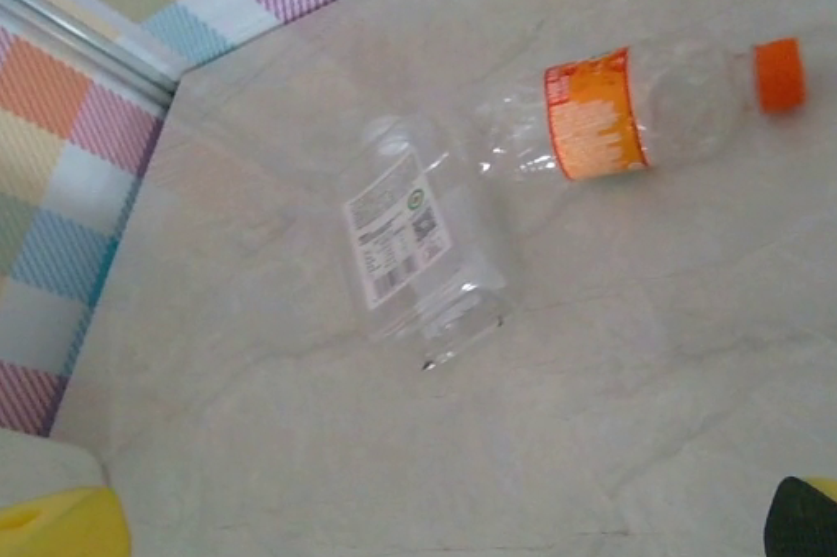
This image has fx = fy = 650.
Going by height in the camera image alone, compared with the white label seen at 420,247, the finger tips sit lower.
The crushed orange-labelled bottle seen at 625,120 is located 24.8 cm from the end effector's fingertips.
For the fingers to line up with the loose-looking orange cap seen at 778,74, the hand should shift 14.6 cm right.
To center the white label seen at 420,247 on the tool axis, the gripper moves 1.1 cm left and 6.7 cm down.
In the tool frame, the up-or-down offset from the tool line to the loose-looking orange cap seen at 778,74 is 2.7 cm up.
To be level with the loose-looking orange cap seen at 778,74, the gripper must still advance 22.0 cm.
